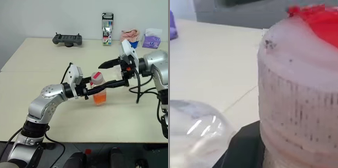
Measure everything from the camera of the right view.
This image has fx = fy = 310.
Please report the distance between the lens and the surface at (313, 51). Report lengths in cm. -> Approximately 6.1 centimeters.
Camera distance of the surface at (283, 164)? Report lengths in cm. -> Depth: 6.5 centimeters.
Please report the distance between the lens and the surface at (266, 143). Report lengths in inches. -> I'd estimate 2.6 inches.
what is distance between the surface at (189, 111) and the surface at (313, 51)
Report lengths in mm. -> About 268 millimeters.
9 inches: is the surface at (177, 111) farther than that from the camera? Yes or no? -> Yes.
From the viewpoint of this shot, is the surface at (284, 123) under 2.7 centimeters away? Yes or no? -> No.
